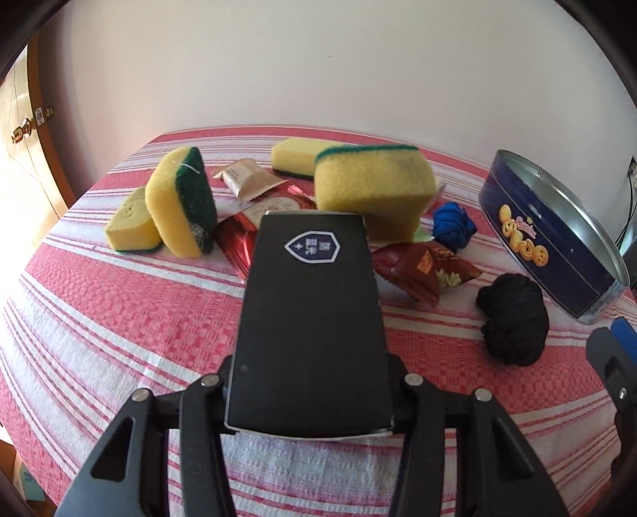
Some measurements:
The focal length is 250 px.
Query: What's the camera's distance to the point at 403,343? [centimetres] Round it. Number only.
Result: 12
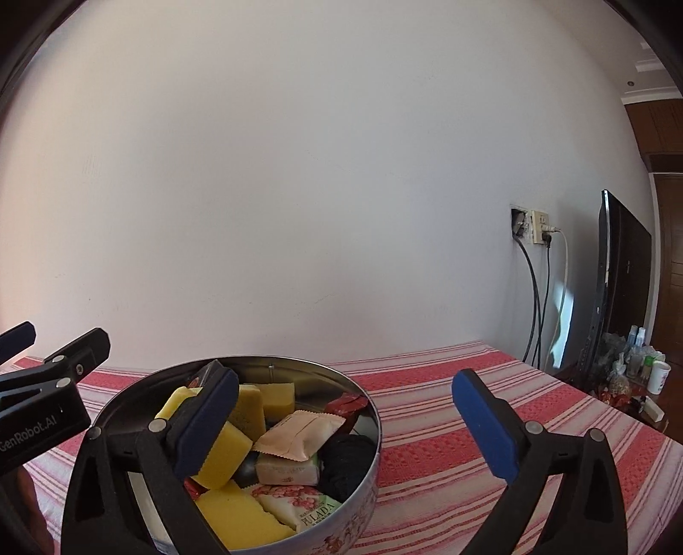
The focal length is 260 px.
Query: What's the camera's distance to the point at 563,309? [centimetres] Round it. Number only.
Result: 62
